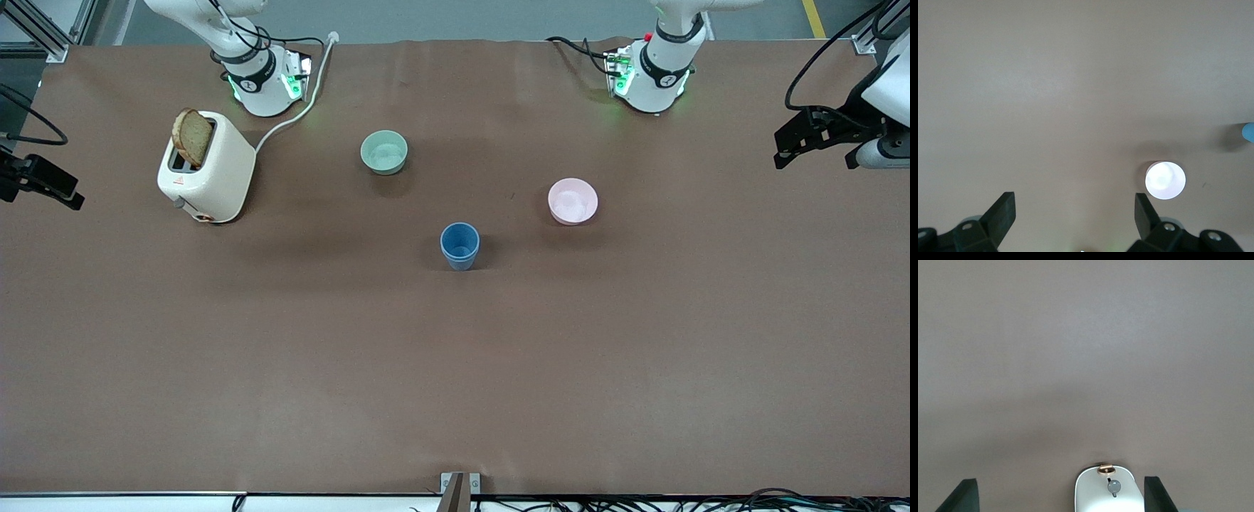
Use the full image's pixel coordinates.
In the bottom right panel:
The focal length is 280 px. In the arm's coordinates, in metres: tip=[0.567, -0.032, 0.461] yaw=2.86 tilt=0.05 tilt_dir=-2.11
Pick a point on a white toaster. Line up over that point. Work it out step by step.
White toaster: pixel (1111, 509)
Spot straight below the gripper: (1071, 392)
Error right in the image ≈ 0.070 m
Error up in the image ≈ -0.187 m
Image right, in the arm's axes = (cos(yaw), sin(yaw)) = (cos(2.86), sin(2.86)) = (-0.961, 0.278)
Image up, in the arm's axes = (-sin(yaw), cos(yaw)) = (-0.278, -0.961)
Move = error right * image right + error up * image up = 0.070 * (-0.961, 0.278) + (-0.187) * (-0.278, -0.961) = (-0.015, 0.199) m
New position = tip + move = (0.567, -0.032) + (-0.015, 0.199) = (0.552, 0.167) m
Distance to move = sqrt((-0.015)^2 + 0.199^2) = 0.200 m
Already lined up (within 0.02 m)? 0.200 >= 0.02, so no
